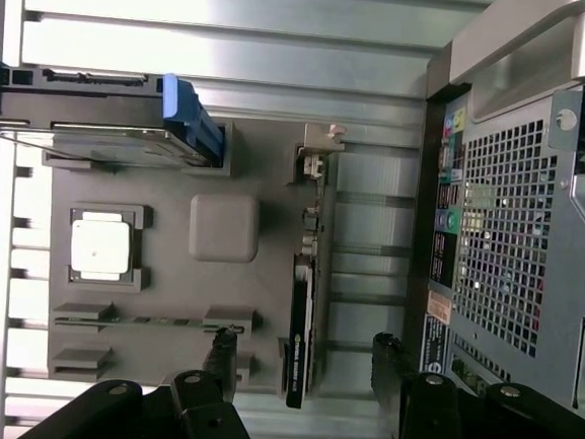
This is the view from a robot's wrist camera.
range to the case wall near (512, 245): 205mm.
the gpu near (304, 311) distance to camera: 237mm.
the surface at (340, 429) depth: 324mm.
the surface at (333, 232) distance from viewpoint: 316mm.
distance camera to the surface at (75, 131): 162mm.
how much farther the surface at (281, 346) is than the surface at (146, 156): 66mm.
